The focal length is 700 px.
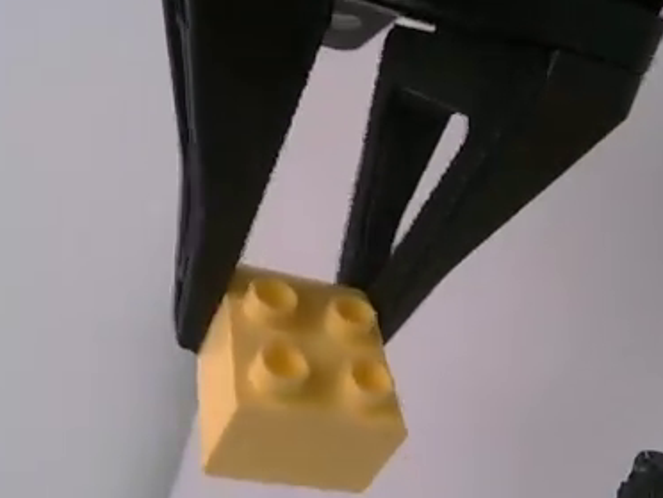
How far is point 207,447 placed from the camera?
0.384 feet

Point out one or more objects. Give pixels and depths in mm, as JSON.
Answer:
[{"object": "yellow block", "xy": [303, 386], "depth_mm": 115}]

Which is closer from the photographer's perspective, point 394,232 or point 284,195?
point 394,232

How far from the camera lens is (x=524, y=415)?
0.905 feet

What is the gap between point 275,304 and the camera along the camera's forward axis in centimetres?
12.4

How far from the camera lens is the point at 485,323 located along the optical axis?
1.002ft

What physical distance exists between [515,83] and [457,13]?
0.02 metres

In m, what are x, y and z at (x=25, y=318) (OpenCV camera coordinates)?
(-0.189, 0.043, 0.417)

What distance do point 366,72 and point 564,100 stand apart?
344 millimetres

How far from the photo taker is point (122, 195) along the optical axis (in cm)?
45.3

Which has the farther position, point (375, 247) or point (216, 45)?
point (375, 247)

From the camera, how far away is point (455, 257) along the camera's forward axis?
5.11 inches

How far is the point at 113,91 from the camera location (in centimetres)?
44.9

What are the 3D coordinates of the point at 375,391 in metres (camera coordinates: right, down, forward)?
(0.007, 0.024, 0.119)

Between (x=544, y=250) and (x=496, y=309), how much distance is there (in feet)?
0.10

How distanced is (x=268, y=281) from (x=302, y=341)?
13mm

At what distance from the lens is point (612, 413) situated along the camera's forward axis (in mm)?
250

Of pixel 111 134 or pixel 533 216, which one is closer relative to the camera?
pixel 533 216
